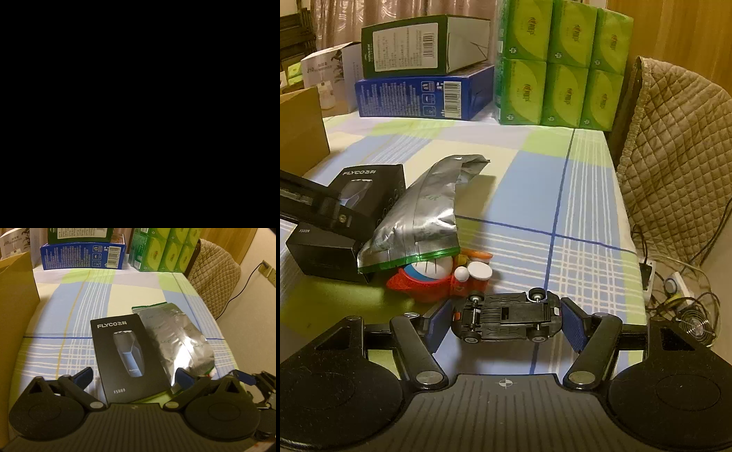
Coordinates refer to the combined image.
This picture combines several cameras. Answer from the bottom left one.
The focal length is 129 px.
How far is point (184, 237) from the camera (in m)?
0.33
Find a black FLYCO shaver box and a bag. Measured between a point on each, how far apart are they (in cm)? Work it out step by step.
Black FLYCO shaver box: at (127, 355), depth ≈ 15.9 cm
Bag: at (175, 338), depth ≈ 18.2 cm
Offset across the image ≈ 7.2 cm
Depth offset = 18.2 − 15.9 = 2.3 cm
Total distance = √(offset across the image² + depth offset²) = √(7.2² + 2.3²) = 7.6 cm
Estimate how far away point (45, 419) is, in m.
0.04
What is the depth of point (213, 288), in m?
0.61
